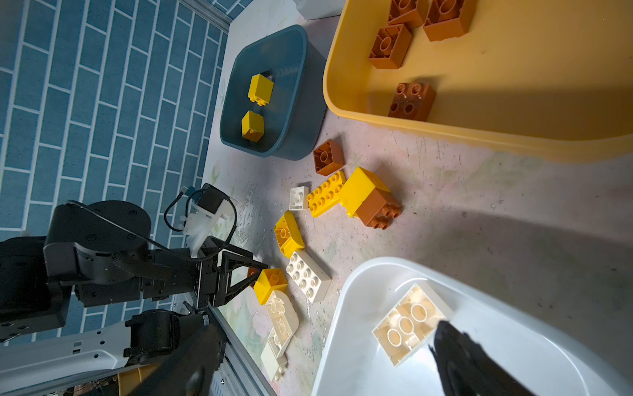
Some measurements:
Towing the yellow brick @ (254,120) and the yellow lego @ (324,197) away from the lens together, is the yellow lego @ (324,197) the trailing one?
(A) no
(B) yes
(B)
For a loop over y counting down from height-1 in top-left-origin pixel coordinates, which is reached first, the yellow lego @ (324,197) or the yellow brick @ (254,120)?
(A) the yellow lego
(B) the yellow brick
(A)
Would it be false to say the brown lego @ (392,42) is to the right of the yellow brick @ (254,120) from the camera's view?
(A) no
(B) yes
(A)
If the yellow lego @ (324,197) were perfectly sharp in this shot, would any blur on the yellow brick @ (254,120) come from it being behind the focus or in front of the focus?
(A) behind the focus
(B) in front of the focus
(A)
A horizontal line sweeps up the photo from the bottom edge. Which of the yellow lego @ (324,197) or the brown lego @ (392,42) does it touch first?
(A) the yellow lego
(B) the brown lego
(A)
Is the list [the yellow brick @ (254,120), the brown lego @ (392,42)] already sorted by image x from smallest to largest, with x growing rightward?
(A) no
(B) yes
(B)
